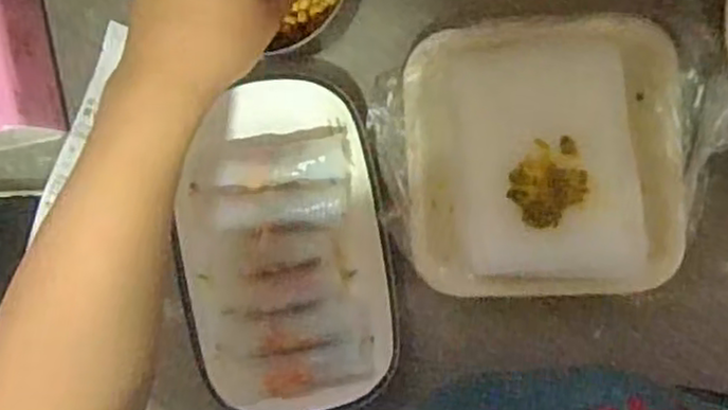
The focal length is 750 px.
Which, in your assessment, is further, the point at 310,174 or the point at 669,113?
the point at 310,174

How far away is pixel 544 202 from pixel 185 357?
0.24 m

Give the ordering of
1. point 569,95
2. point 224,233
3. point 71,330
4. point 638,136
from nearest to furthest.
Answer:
point 71,330 < point 569,95 < point 638,136 < point 224,233

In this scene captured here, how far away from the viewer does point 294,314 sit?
454 millimetres

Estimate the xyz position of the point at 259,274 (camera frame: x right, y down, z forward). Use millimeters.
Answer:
(-62, 42, 458)

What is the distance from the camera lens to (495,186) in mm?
389

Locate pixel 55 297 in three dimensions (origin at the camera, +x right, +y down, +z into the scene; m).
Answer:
(-0.132, 0.040, 0.337)

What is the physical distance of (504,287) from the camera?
1.399 ft

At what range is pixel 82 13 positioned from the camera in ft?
1.66

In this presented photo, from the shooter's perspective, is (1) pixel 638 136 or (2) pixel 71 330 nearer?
(2) pixel 71 330

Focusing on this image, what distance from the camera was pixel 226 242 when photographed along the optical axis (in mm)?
462

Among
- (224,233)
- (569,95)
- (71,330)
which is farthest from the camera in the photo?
(224,233)

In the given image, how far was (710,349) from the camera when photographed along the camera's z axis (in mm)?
418

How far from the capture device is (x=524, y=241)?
0.39 m

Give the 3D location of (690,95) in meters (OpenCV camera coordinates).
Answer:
(0.178, -0.060, 0.398)

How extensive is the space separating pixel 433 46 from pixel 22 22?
254mm

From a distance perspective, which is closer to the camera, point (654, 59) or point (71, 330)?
point (71, 330)

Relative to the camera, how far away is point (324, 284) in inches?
17.77

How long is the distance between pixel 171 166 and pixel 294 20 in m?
0.14

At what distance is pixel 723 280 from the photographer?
0.42 meters

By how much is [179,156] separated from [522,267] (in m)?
0.18

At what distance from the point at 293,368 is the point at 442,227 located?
12.3cm

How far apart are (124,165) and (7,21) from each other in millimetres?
192
